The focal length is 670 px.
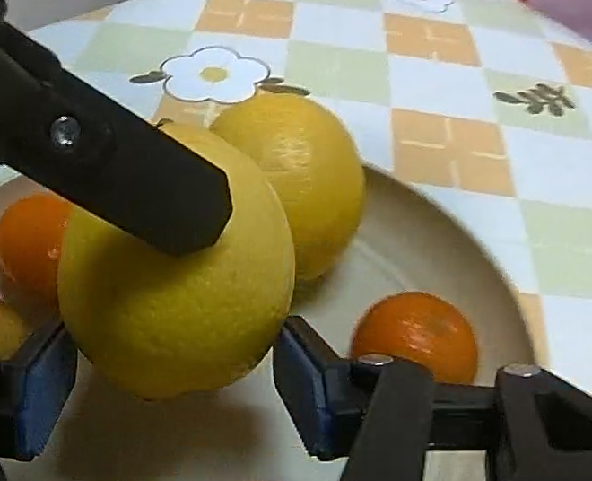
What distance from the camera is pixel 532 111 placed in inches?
12.83

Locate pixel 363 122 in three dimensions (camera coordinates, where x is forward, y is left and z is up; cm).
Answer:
(30.5, -3.2, 5.3)

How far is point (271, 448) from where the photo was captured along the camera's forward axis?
0.594ft

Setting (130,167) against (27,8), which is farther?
(27,8)

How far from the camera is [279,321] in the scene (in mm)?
136

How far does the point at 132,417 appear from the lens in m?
0.184

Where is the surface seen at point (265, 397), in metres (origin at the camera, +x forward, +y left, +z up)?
(0.192, 0.008, -0.046)

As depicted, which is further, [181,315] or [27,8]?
[27,8]

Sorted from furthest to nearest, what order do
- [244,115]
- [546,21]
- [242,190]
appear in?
[546,21] → [244,115] → [242,190]

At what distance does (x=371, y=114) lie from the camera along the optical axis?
31.0 cm

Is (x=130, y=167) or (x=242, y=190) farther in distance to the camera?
(x=242, y=190)

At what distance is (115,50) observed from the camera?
338mm

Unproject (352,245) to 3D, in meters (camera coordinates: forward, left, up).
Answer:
(0.234, -0.020, -0.002)

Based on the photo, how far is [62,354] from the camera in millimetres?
123

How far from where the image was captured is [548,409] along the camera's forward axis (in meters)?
0.088

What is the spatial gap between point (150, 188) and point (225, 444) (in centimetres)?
9.5

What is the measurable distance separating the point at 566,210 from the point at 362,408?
0.204 meters

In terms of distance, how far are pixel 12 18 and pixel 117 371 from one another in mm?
1218

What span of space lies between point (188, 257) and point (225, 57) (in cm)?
24.1

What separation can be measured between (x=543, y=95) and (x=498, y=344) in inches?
7.66

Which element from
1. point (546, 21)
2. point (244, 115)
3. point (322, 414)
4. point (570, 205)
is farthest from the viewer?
point (546, 21)

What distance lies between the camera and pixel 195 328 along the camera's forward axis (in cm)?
12.2
